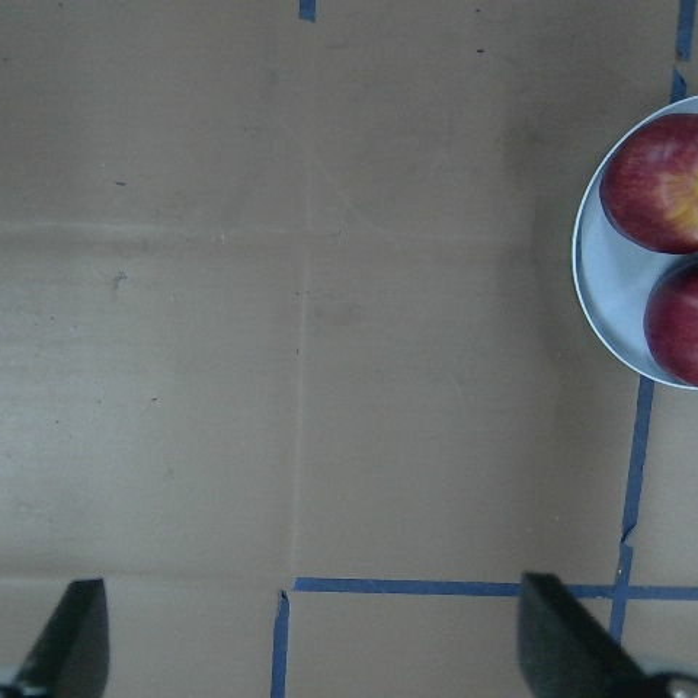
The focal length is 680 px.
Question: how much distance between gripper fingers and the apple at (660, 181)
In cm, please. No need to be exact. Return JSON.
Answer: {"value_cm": 32}

